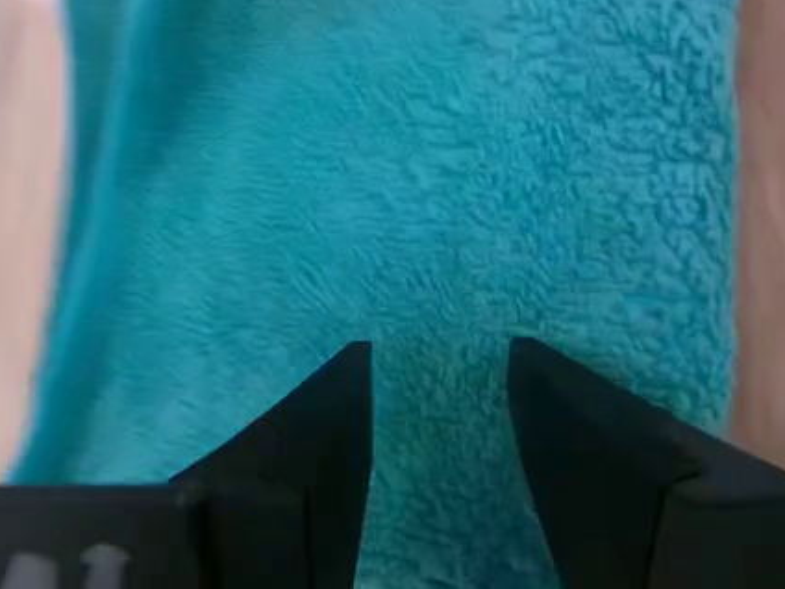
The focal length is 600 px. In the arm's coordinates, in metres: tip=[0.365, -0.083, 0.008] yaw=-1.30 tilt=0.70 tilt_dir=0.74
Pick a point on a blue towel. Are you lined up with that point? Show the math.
Blue towel: at (402, 108)
Going straight down, the gripper lands at: (450, 370)
Gap right in the image ≈ -0.008 m
Gap up in the image ≈ 0.058 m
Image right, in the arm's axes = (cos(yaw), sin(yaw)) = (cos(-1.30), sin(-1.30)) = (0.267, -0.964)
Image up, in the arm's axes = (-sin(yaw), cos(yaw)) = (0.964, 0.267)
Move = gap right × image right + gap up × image up = -0.008 × (0.267, -0.964) + 0.058 × (0.964, 0.267) = (0.054, 0.023) m
Goal = tip + move = (0.365, -0.083) + (0.054, 0.023) = (0.419, -0.060) m
Distance to move = √(0.054² + 0.023²) = 0.059 m
Lined up (within 0.02 m)? 0.059 ≥ 0.02, so no
